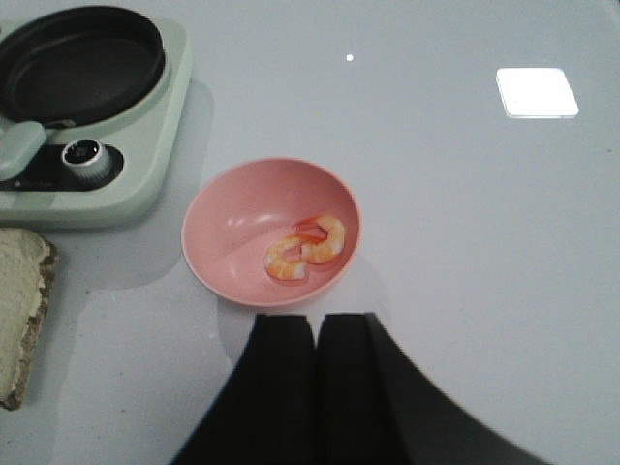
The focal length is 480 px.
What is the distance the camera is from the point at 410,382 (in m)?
0.084

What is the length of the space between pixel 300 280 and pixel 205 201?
0.317ft

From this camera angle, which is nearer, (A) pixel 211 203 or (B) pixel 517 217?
(A) pixel 211 203

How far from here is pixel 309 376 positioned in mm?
90

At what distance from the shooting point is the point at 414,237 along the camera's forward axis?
1.348ft

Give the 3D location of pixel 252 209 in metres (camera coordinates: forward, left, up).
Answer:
(0.403, 0.046, 0.010)

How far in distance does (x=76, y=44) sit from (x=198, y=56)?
0.130 metres

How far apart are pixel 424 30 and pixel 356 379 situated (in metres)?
0.566

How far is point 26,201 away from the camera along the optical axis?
37.5cm

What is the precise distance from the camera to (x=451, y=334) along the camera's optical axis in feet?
1.186

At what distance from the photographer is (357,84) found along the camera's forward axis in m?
0.524

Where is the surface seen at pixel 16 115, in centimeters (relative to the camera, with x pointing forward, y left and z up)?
(42.2, 25.4, 9.3)

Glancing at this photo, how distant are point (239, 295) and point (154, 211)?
13.1 cm

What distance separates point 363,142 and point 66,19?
0.321 metres

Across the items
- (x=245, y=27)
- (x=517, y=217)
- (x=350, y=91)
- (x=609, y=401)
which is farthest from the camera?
(x=245, y=27)

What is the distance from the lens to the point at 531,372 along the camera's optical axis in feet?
1.127

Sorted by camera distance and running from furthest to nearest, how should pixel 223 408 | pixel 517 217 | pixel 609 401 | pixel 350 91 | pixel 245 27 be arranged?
pixel 245 27 > pixel 350 91 > pixel 517 217 > pixel 609 401 > pixel 223 408

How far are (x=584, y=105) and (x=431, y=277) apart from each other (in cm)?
26.8

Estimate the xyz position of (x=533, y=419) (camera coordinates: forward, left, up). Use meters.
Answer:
(0.326, -0.153, -0.134)

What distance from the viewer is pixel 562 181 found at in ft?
1.440

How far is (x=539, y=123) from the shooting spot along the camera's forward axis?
0.481 m

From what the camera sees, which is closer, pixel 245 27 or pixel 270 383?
pixel 270 383

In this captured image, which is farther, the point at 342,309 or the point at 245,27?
the point at 245,27
